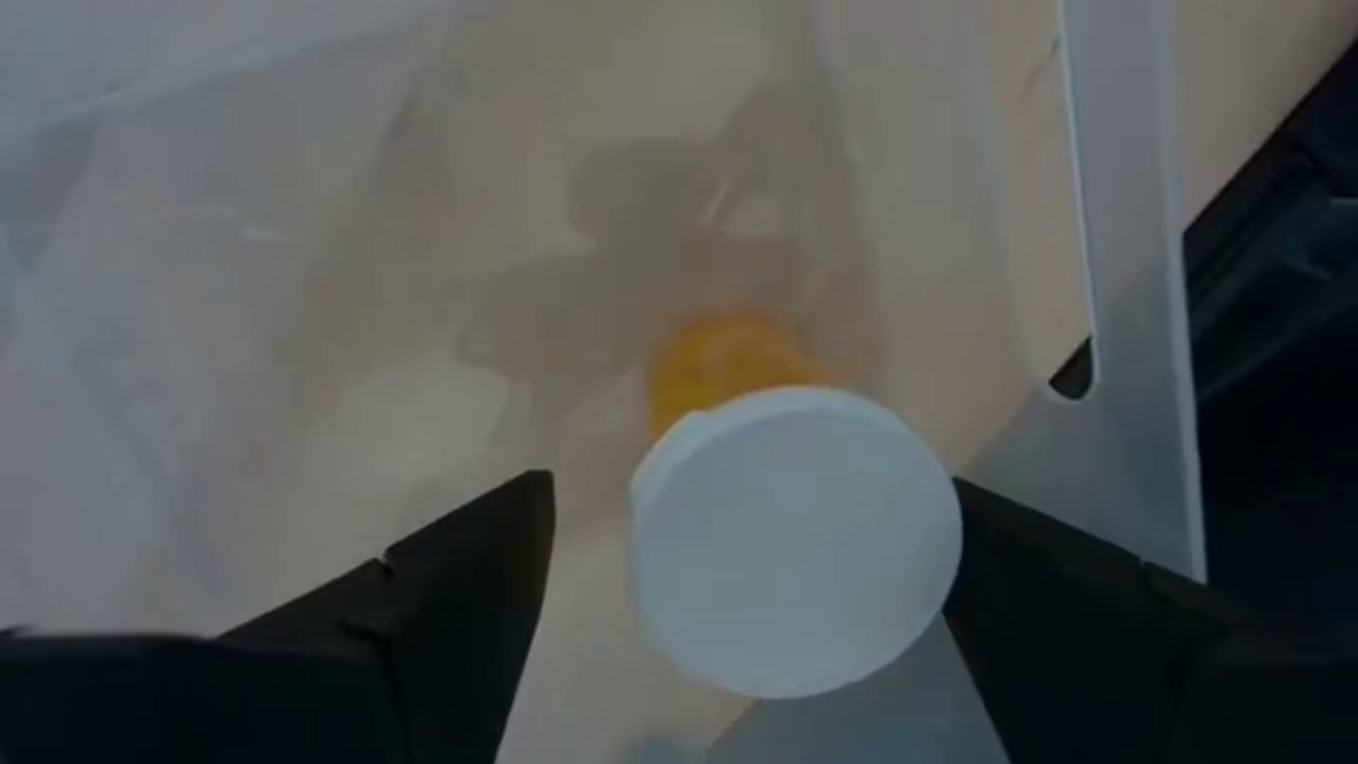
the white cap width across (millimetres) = 44
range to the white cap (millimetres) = 90
